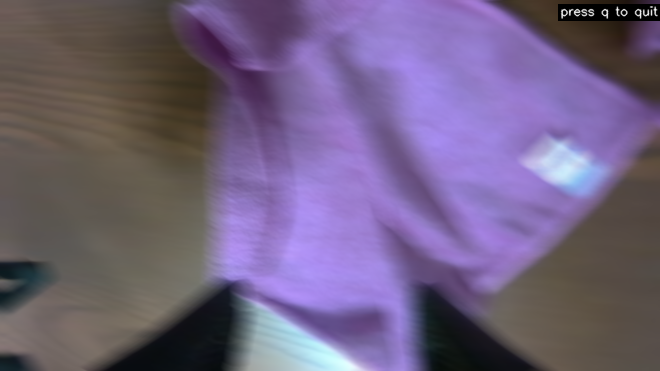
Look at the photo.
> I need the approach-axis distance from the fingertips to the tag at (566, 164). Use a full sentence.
Only counting the approach direction, the tag at (566, 164) is forward of the fingertip plane by 4.3 inches.
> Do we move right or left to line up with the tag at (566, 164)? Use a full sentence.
The tag at (566, 164) is positioned to the gripper's right.
